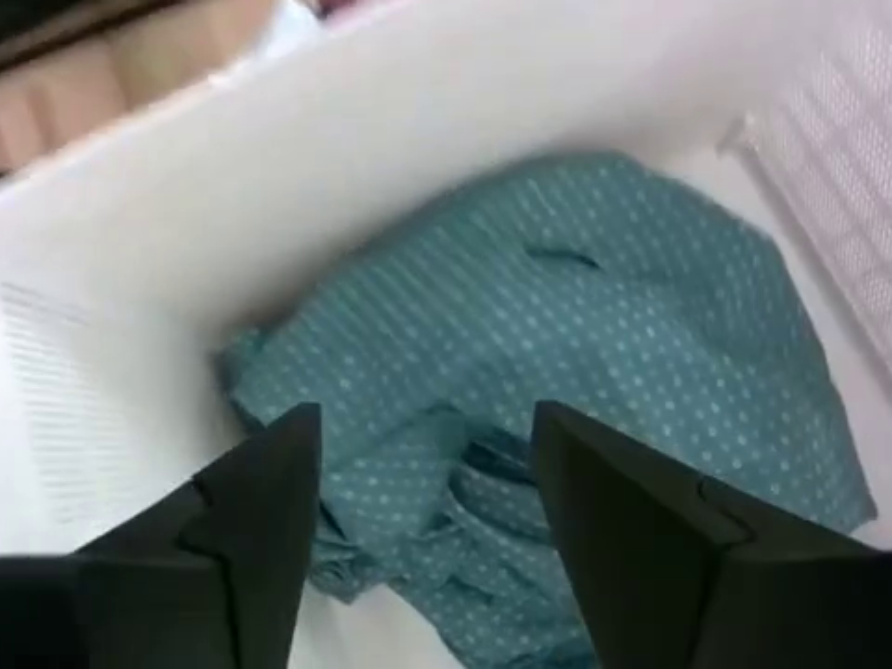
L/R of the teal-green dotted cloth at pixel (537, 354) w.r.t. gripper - Right
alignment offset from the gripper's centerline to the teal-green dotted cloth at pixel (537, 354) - Right: 4.8 cm, down: 3.4 cm
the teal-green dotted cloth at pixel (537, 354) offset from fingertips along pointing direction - 11.9 cm
